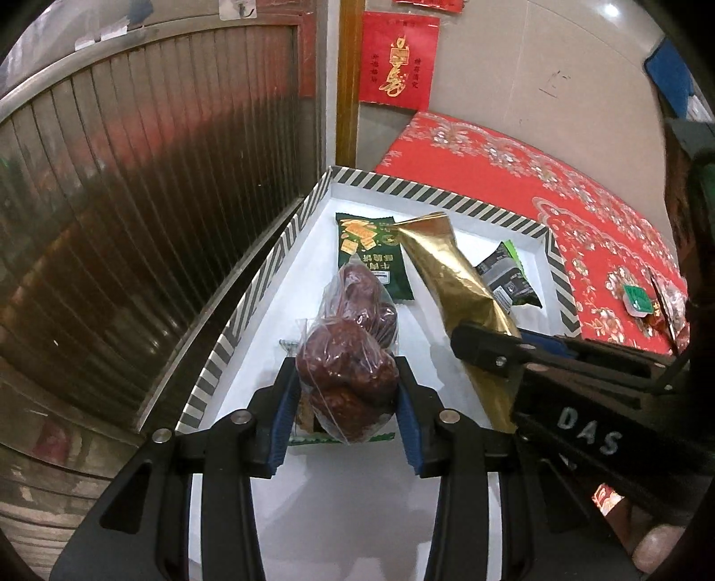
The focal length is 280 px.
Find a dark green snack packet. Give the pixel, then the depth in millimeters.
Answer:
[372,255], 203 millimeters

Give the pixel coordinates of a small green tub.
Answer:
(637,298)

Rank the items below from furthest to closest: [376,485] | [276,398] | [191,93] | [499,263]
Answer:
[191,93], [499,263], [376,485], [276,398]

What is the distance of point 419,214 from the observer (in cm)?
24.6

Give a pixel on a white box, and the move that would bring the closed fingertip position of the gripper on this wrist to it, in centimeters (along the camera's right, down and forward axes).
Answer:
(286, 250), offset (-4.0, -6.5, 5.7)

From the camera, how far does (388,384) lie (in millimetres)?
90

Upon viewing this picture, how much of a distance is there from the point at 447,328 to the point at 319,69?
1.990 feet

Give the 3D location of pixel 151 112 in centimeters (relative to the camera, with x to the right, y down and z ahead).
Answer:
(-20.5, -19.3, 19.2)

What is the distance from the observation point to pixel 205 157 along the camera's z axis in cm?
30.3

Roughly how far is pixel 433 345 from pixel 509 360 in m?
0.08

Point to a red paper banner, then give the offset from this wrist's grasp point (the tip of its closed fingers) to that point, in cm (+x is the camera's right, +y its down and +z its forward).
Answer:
(398, 68), offset (12.9, -56.1, 34.5)

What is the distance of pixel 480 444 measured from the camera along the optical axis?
0.06 meters

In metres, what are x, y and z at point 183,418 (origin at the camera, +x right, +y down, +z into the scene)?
(-0.075, 0.058, 0.103)

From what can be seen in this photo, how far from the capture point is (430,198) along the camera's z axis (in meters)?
0.23

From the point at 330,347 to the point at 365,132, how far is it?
72.9 centimetres

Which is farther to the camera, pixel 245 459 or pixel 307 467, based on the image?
pixel 307 467

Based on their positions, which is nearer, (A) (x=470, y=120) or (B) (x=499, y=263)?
(B) (x=499, y=263)

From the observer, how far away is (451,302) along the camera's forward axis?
0.14m

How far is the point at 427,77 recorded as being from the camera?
46.4 centimetres

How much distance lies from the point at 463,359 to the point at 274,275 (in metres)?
0.13

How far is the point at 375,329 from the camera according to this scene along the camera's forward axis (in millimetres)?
109
